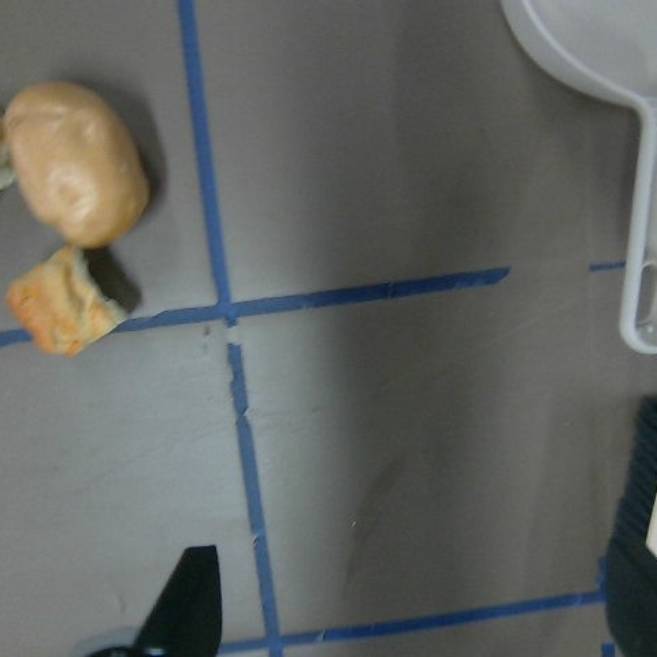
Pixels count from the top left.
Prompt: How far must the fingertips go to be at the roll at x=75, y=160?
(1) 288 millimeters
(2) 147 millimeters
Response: (1) 288 millimeters

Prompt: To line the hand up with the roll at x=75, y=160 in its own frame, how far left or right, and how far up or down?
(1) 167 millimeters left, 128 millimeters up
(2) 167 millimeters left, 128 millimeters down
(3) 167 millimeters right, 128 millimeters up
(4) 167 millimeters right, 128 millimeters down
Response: (1) 167 millimeters left, 128 millimeters up

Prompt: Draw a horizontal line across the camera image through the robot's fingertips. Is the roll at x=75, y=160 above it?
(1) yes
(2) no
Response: (1) yes

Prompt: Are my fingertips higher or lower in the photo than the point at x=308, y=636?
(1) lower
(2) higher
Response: (2) higher

